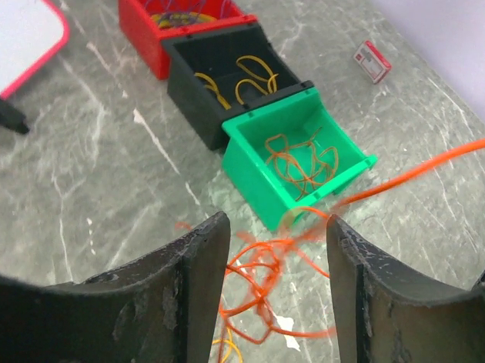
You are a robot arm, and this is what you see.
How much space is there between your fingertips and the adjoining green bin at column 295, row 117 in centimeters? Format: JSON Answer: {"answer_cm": 29.3}
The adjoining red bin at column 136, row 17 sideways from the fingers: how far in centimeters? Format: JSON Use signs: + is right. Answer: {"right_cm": -17.4}
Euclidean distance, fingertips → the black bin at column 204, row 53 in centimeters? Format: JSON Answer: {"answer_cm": 32.5}
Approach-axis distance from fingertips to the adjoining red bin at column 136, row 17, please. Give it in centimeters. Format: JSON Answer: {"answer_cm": 30.2}
